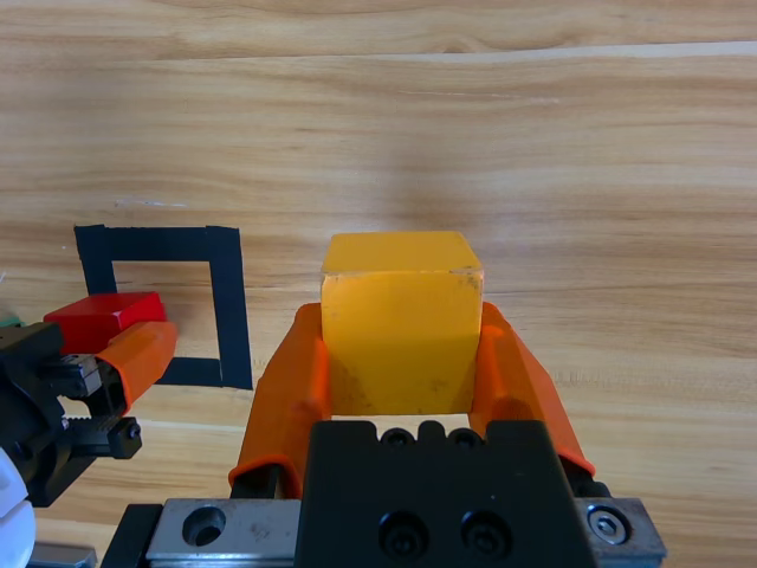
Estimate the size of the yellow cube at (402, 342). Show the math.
True span ~ 5.4 cm
Edges: (402, 232), (402, 413)
Span in the image = 413 - 232 = 181 px
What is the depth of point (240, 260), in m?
0.267
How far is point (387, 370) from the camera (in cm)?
12.5
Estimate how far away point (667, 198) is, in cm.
23.3
